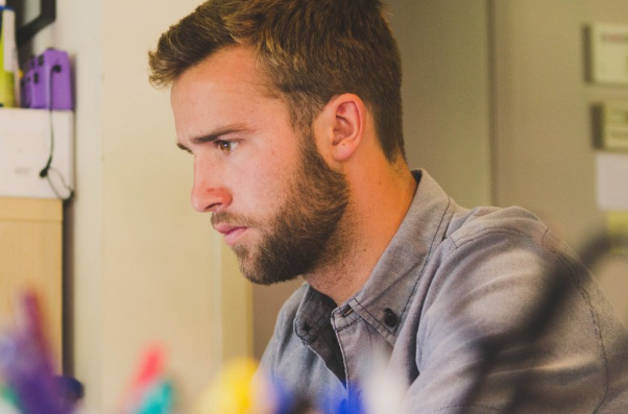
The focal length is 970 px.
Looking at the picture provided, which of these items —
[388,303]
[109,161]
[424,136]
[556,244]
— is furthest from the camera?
[424,136]

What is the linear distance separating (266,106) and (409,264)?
25 cm

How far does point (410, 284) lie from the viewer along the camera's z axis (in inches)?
43.8

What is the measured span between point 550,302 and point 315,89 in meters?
0.96

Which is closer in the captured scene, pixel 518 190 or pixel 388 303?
pixel 388 303

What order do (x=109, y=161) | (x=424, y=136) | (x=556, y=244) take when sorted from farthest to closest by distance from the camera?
(x=424, y=136), (x=109, y=161), (x=556, y=244)

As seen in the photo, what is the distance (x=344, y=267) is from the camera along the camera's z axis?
1.21 m

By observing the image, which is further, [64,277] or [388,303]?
[64,277]

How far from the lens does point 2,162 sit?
1.49 m

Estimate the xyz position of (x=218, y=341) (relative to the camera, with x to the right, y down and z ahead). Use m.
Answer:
(-0.14, 0.20, 1.47)

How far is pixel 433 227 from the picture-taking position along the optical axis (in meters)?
1.14

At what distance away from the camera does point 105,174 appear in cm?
141

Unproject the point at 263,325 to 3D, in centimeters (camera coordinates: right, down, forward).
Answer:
(-8, 20, 160)

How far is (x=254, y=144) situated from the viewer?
117cm

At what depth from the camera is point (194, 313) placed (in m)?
1.46

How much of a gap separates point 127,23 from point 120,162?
0.21 meters

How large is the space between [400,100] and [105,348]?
54 centimetres

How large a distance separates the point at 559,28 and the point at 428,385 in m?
1.45

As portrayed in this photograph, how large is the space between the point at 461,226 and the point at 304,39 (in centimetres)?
33

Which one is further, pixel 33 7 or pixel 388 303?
pixel 33 7

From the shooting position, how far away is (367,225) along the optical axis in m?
1.20

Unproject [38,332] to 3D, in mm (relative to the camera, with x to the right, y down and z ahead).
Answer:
(-78, 36, 275)

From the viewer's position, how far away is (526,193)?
1.88m
